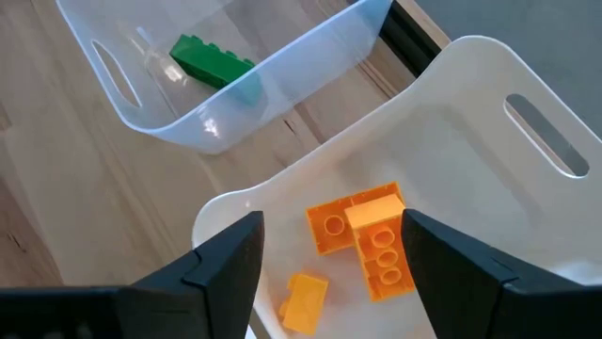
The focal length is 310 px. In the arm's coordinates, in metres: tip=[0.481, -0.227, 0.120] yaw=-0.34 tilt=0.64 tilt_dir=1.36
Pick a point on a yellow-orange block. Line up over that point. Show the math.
Yellow-orange block: pixel (299, 311)
Going straight down, the gripper lands at: (337, 237)
Error right in the image ~ -0.024 m
Error up in the image ~ -0.044 m
Image right, in the arm's axes = (cos(yaw), sin(yaw)) = (cos(-0.34), sin(-0.34)) = (0.943, -0.333)
Image up, in the arm's axes = (-sin(yaw), cos(yaw)) = (0.333, 0.943)
Move = error right * image right + error up * image up = -0.024 * (0.943, -0.333) + (-0.044) * (0.333, 0.943) = (-0.037, -0.033) m
New position = tip + move = (0.481, -0.227) + (-0.037, -0.033) = (0.444, -0.260) m
Length of the move = sqrt((-0.037)**2 + (-0.033)**2) = 0.050 m
Already lined up (within 0.02 m)? 0.050 >= 0.02, so no
